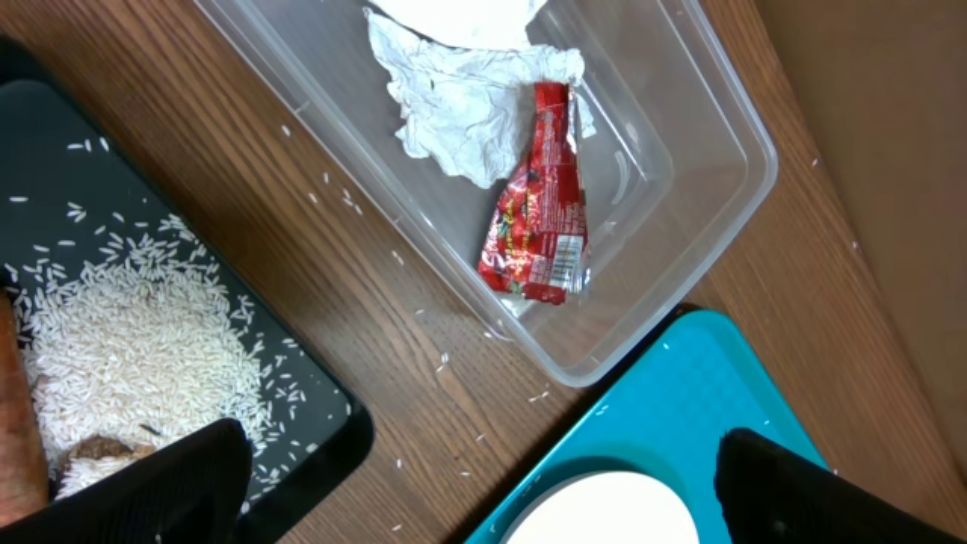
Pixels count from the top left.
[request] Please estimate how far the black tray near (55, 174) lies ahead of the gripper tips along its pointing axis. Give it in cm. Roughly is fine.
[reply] 17 cm.
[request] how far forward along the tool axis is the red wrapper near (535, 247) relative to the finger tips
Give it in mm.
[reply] 219 mm.
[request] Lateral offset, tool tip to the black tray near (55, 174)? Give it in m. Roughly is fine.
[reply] 0.22 m to the left.
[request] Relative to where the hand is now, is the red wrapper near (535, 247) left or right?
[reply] Right.
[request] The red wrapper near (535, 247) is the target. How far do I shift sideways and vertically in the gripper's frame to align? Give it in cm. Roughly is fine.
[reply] 3 cm to the right and 5 cm down.
